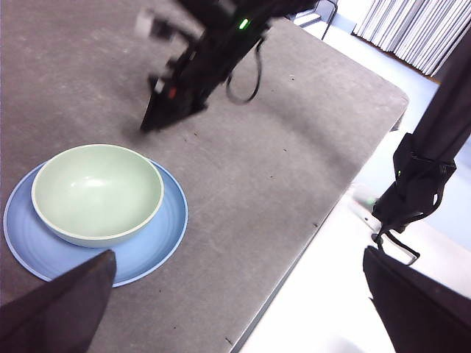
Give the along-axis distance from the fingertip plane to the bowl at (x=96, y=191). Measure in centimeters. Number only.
30.5
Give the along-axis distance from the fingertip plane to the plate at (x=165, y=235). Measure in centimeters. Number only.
26.3
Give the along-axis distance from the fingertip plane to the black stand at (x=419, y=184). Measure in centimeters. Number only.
34.3
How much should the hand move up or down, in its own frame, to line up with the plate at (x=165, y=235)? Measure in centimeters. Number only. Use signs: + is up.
-14.6
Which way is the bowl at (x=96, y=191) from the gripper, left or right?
left
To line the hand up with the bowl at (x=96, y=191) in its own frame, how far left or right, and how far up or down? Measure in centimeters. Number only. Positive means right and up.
[-19.3, -10.3]
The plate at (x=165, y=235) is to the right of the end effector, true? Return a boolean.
False
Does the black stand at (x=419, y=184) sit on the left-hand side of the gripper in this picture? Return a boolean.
False
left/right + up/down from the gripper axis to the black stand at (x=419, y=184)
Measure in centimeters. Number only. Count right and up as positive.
[25.5, -10.9]
